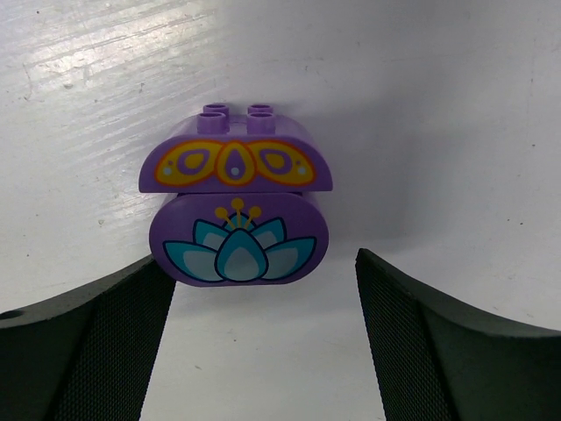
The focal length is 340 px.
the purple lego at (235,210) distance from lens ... 4.3in
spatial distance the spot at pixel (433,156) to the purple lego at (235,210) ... 3.5in
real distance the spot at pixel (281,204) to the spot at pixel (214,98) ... 2.0in
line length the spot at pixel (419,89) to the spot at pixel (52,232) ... 6.5in
